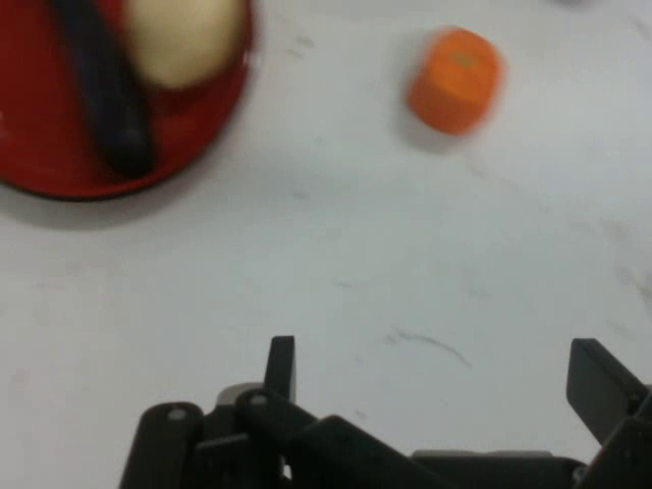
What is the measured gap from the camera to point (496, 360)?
16.41 inches

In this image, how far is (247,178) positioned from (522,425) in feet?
0.827

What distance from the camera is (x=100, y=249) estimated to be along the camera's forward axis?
44.0 centimetres

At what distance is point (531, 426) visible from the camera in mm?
410

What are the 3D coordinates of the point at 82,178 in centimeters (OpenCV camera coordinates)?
(-17.2, -4.6, 43.8)

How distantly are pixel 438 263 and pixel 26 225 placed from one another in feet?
0.965

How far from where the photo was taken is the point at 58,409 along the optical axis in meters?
0.423

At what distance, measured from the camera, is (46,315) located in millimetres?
434

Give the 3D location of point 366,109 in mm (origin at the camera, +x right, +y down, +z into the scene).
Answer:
(29, -97, 446)

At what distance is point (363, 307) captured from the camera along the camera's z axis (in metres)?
0.425

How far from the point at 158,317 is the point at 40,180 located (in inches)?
4.90

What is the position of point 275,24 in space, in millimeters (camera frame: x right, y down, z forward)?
(-38, -163, 460)

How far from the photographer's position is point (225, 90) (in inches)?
17.09

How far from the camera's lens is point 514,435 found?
1.343ft

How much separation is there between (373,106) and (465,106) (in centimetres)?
7.2

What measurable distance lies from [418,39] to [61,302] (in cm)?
31.7

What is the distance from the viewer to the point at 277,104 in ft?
1.479

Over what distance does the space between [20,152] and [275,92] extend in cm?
18.6
